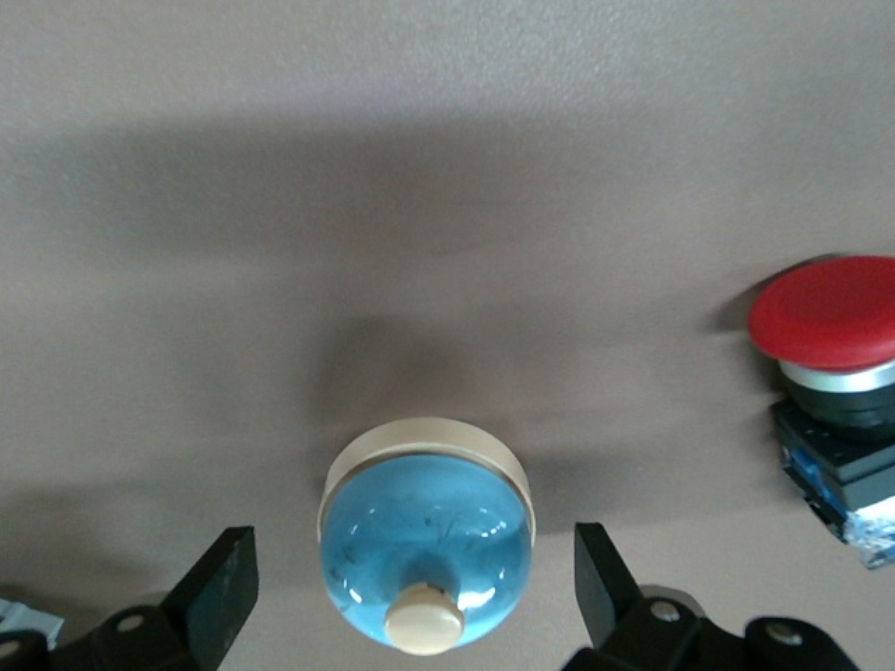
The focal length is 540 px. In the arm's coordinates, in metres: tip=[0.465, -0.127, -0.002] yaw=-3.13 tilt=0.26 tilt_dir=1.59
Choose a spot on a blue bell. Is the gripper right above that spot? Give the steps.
Blue bell: pixel (424, 550)
Spot straight below the gripper: (415, 534)
Error right in the picture ≈ 0.004 m
Error up in the picture ≈ 0.019 m, ignoring height (the point only appears below the landing spot because of the viewpoint)
Picture right, in the arm's axes = (cos(yaw), sin(yaw)) = (cos(-3.13), sin(-3.13)) = (-1.000, -0.012)
Picture up, in the arm's axes = (-sin(yaw), cos(yaw)) = (0.012, -1.000)
Move = error right · picture right + error up · picture up = 0.004 · (-1.000, -0.012) + 0.019 · (0.012, -1.000) = (-0.004, -0.019) m
New position = tip + move = (0.465, -0.127) + (-0.004, -0.019) = (0.461, -0.146) m
Length of the move = √((-0.004)² + (-0.019)²) = 0.019 m
Lined up (within 0.02 m)? 0.019 < 0.02, so yes
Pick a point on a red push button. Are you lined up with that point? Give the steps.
Red push button: pixel (834, 376)
Spot straight below the gripper: (415, 534)
Error right in the picture ≈ 0.097 m
Error up in the picture ≈ 0.063 m
Picture right, in the arm's axes = (cos(yaw), sin(yaw)) = (cos(-3.13), sin(-3.13)) = (-1.000, -0.012)
Picture up, in the arm's axes = (-sin(yaw), cos(yaw)) = (0.012, -1.000)
Move = error right · picture right + error up · picture up = 0.097 · (-1.000, -0.012) + 0.063 · (0.012, -1.000) = (-0.096, -0.064) m
New position = tip + move = (0.465, -0.127) + (-0.096, -0.064) = (0.369, -0.191) m
Length of the move = √((-0.096)² + (-0.064)²) = 0.115 m
Lined up (within 0.02 m)? 0.115 ≥ 0.02, so no
